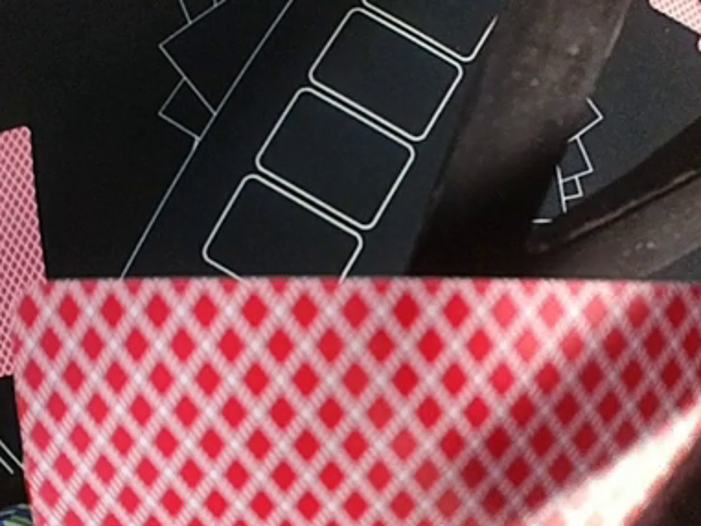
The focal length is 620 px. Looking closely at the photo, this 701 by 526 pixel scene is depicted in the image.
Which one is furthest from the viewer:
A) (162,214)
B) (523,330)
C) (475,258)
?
(162,214)

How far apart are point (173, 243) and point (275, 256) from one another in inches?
1.38

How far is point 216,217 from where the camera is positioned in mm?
207

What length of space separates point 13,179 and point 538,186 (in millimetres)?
198

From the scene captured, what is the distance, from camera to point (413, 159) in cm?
21.1

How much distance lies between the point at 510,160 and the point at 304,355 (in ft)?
0.110

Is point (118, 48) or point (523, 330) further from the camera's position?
point (118, 48)

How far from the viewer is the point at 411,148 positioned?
21.1 cm

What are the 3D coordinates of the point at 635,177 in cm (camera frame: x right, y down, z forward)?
(3.8, -1.2, 7.6)

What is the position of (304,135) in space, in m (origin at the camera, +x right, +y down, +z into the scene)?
(-0.016, -0.044, 0.209)

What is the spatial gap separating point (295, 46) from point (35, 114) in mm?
97

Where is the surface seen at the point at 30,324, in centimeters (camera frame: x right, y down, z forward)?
(-2.7, 0.5, 4.7)

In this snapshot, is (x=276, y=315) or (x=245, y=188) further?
(x=245, y=188)

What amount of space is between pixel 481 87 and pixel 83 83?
0.609ft

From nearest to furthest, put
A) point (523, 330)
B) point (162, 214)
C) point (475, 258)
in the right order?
point (523, 330) < point (475, 258) < point (162, 214)

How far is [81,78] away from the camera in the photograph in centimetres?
20.5

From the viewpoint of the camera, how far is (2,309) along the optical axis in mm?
201

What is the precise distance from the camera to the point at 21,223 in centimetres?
20.3

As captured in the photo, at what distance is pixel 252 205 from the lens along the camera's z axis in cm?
20.8

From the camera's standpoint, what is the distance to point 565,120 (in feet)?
0.213

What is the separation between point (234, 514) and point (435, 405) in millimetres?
19

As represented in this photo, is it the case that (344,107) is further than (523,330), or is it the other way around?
(344,107)

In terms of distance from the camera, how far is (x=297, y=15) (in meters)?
0.210
